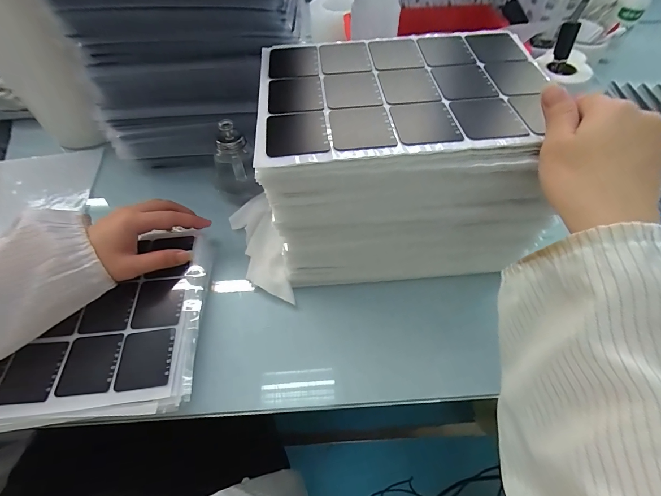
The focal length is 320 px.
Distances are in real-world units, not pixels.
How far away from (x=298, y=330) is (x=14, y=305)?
0.898 ft

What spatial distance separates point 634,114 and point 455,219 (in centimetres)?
13.9

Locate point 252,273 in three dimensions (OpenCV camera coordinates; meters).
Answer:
(-0.092, 0.030, 0.385)

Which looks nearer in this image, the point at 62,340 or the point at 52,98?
the point at 62,340

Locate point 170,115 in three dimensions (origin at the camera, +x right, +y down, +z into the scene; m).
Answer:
(-0.213, -0.177, 0.432)

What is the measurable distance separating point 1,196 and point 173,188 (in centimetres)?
29.9

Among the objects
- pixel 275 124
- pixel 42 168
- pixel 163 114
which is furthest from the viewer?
pixel 42 168

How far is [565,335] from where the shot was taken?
0.191 m

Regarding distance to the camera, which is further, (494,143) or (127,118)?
(127,118)

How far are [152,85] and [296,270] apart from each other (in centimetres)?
30.3

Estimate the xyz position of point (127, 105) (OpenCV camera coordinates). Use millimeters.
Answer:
(-268, -188, 429)

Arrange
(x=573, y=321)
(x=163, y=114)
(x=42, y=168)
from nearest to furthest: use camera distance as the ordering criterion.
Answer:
(x=573, y=321), (x=163, y=114), (x=42, y=168)

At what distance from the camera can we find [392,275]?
1.233 ft

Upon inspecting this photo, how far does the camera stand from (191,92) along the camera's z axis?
419 mm

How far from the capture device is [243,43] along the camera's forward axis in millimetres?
381

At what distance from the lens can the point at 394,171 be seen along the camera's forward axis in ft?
0.830

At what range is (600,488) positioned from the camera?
167 mm

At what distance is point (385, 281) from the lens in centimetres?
38.3

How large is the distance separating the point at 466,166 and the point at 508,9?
45.1 centimetres

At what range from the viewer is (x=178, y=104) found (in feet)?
1.393

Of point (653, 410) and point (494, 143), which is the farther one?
point (494, 143)

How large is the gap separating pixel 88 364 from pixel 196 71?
1.162 ft

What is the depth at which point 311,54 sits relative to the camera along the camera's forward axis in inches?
12.93
